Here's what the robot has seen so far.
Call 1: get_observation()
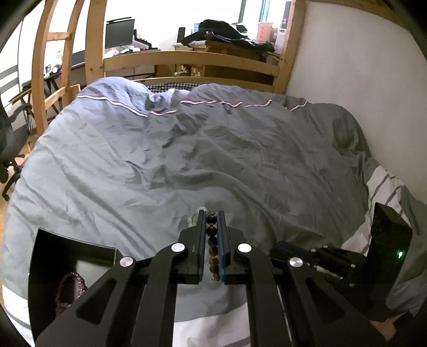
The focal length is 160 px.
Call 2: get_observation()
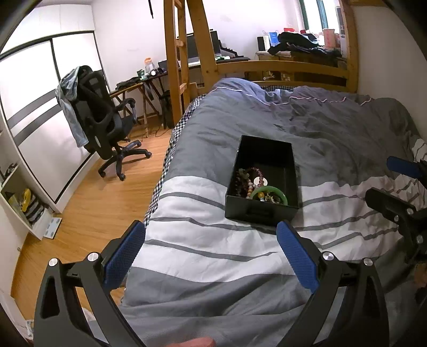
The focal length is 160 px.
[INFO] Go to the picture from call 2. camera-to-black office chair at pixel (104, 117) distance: 107.2 cm.
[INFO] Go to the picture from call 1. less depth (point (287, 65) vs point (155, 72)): Point (287, 65).
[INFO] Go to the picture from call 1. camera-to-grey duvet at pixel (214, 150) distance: 33.3 cm.
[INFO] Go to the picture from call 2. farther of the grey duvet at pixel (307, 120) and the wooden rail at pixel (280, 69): The wooden rail.
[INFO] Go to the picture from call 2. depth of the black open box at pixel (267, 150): 35.7 cm.
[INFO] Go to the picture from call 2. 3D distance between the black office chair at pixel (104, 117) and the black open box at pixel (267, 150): 130.3 cm.
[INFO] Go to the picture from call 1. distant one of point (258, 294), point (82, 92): Point (82, 92).
